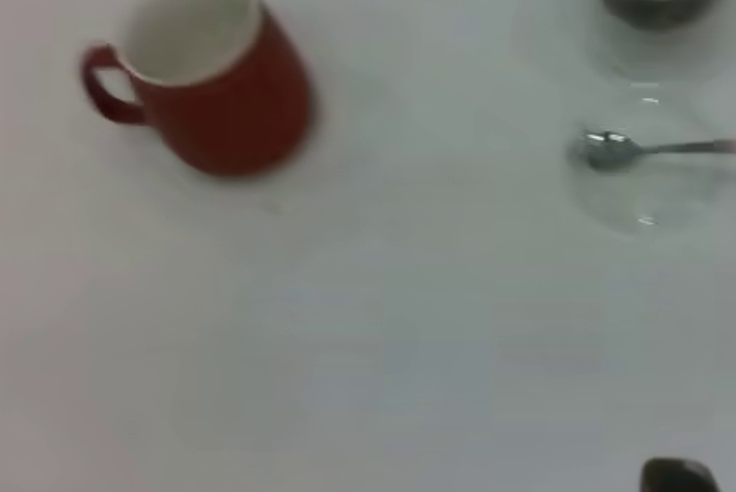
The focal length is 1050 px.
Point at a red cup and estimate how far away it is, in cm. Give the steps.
Location: (214, 71)
Edges: (136, 8), (276, 163)
Span in the image = √((276 - 136)² + (163 - 8)²) = 209 px
Physical span ≈ 10.9 cm
Distance from the camera = focal length · physical span / span in the image = 1050 · 10.9 / 209 = 54.8 cm
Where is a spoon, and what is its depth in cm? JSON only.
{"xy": [605, 151], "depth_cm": 56.5}
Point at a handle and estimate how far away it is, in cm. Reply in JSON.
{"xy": [100, 56], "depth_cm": 59.5}
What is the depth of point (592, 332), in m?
0.518
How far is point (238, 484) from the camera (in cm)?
51.2
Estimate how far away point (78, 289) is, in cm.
57.7
